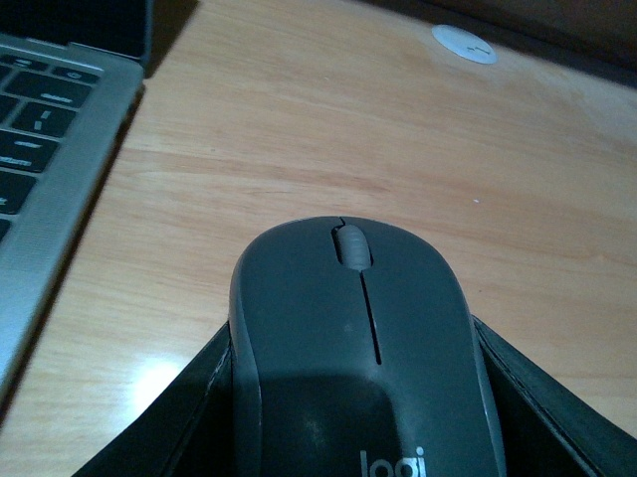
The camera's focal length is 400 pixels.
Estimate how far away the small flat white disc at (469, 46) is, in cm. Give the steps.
Real span ≈ 7.3 cm
Endpoints: (432, 28), (497, 60)
Apparent span = √((497 − 432)² + (60 − 28)²) = 72 px
Depth = focal length × real span / apparent span = 400 × 7.3 / 72 = 40.6 cm
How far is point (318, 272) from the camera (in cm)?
9.0
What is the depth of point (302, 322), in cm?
8.0
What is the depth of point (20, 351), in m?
0.098
